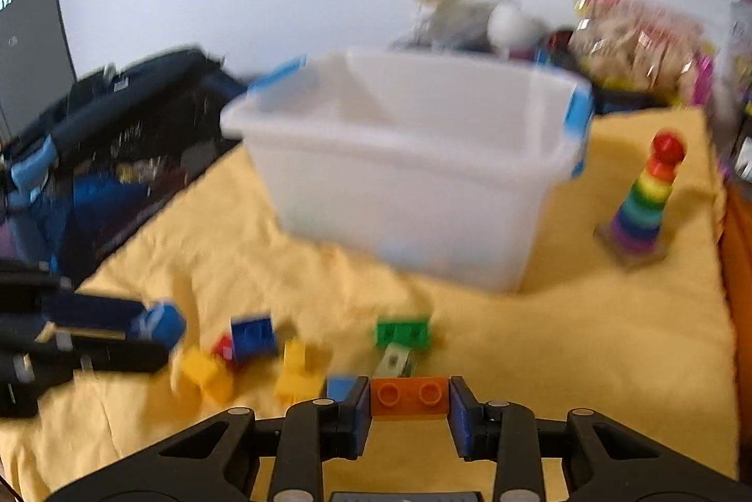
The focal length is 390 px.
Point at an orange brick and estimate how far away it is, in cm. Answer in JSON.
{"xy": [418, 398], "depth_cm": 12.8}
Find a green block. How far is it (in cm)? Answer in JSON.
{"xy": [407, 332], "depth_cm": 25.6}
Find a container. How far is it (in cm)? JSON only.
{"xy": [424, 162], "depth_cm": 21.6}
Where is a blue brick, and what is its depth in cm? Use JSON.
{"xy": [254, 337], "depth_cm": 25.7}
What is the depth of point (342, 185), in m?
0.267
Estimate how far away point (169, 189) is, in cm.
75.4
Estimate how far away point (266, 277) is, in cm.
31.4
